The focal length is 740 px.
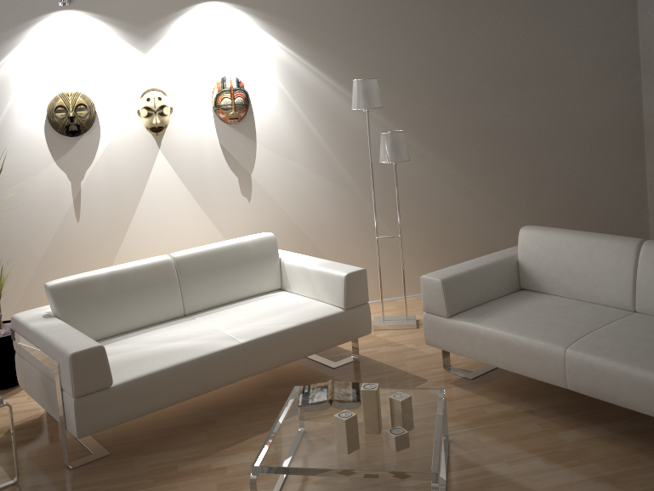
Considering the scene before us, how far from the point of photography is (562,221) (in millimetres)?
5964

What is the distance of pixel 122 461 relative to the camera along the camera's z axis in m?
3.61

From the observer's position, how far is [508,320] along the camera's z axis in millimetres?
3908

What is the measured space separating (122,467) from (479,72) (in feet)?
12.1

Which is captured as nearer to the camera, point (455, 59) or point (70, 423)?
point (70, 423)

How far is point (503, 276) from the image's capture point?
4.33 meters

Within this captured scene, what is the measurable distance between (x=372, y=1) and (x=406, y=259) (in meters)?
1.94

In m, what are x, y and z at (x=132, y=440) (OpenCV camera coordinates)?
(-0.96, 0.94, 3.81)

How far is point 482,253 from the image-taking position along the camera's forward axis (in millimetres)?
5849

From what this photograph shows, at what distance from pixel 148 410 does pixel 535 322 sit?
6.30ft

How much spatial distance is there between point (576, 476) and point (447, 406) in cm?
81

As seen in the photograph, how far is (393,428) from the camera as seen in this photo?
3057 mm

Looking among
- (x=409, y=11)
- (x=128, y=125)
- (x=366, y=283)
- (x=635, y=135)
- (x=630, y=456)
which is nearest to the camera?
(x=630, y=456)

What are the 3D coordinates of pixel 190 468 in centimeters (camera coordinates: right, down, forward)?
(-62, 98, 351)

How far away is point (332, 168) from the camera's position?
5.42m

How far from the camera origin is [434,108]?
5529 millimetres

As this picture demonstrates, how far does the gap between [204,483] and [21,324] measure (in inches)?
51.0

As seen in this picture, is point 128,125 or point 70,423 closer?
point 70,423

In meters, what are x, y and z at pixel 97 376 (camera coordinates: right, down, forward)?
(-1.03, 0.58, 3.43)

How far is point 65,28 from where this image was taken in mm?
4781

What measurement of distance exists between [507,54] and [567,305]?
2.34m

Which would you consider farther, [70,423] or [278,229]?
[278,229]

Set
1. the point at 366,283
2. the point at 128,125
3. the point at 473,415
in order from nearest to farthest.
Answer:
the point at 473,415
the point at 366,283
the point at 128,125
